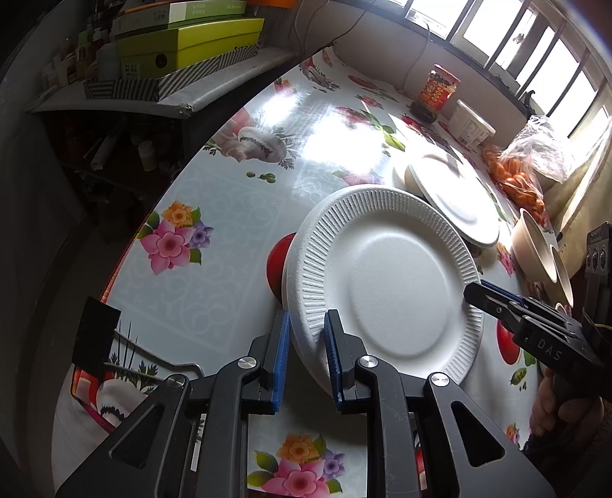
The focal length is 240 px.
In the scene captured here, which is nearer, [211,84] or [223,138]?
[223,138]

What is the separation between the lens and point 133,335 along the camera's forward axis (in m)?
0.11

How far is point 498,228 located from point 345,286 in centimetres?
27.0

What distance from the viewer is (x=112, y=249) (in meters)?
0.72

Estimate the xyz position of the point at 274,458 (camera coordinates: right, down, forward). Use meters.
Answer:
(-0.018, 0.117, 0.099)

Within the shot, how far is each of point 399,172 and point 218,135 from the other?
0.678 feet

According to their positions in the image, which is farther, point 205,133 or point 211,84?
point 205,133

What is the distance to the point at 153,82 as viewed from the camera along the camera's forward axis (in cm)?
20.0

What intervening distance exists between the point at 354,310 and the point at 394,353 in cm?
4.3

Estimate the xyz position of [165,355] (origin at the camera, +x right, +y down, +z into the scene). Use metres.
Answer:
(-0.082, 0.058, 0.113)

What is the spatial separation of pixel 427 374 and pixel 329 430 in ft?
0.26

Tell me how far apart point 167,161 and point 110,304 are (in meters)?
0.52

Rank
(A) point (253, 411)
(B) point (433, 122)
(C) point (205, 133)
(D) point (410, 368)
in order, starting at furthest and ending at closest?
(B) point (433, 122)
(C) point (205, 133)
(D) point (410, 368)
(A) point (253, 411)

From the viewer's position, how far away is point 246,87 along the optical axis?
0.36 meters

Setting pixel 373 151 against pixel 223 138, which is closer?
pixel 223 138

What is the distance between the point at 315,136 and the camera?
245mm

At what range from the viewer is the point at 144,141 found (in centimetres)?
44.2

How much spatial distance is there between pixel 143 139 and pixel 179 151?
0.550ft

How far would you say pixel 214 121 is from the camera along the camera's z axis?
1.106 ft

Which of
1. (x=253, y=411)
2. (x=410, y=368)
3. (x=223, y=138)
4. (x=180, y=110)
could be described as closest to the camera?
(x=253, y=411)

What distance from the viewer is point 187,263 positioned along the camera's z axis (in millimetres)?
143

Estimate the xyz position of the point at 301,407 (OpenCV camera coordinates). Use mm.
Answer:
(-1, 89, 120)

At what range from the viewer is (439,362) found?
0.14 meters
